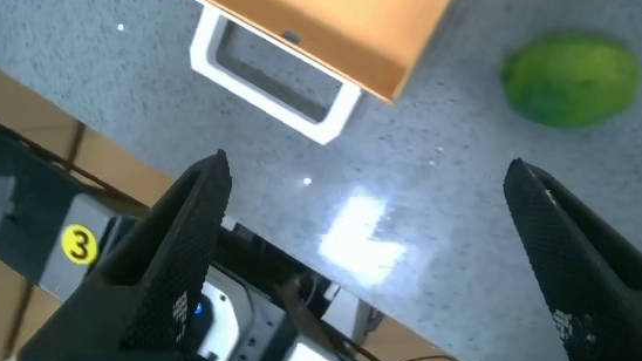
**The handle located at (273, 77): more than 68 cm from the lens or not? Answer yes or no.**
No.

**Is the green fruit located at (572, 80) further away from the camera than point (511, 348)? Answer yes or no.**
No.

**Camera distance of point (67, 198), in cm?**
Estimated at 46.3 cm.

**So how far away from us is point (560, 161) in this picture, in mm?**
Roughly 291 mm.

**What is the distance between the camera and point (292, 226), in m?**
Around 0.365 m.

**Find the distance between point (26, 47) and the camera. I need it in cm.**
The camera is 41.2 cm from point (26, 47).

